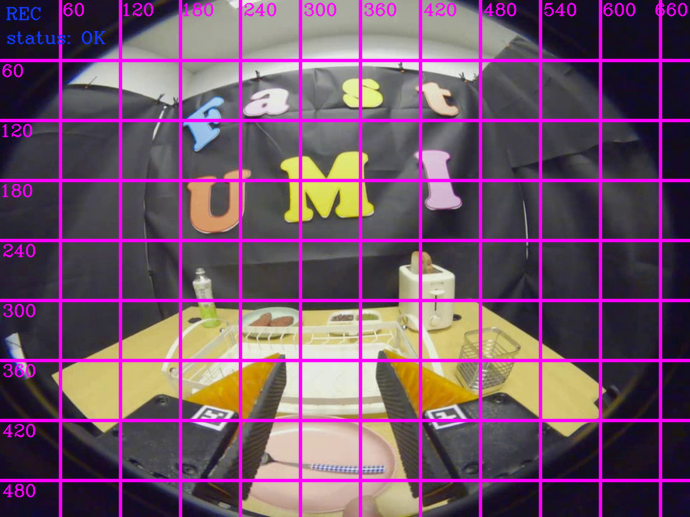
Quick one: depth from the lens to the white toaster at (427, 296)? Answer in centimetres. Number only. 54.1
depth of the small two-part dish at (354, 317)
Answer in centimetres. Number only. 69.6
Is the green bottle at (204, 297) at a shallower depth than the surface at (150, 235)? Yes
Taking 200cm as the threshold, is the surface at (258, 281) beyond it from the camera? No
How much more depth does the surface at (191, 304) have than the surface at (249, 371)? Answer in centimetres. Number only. 77.0
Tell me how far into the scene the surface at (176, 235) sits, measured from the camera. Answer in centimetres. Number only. 80.9
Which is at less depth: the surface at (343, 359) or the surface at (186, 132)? surface at (343, 359)
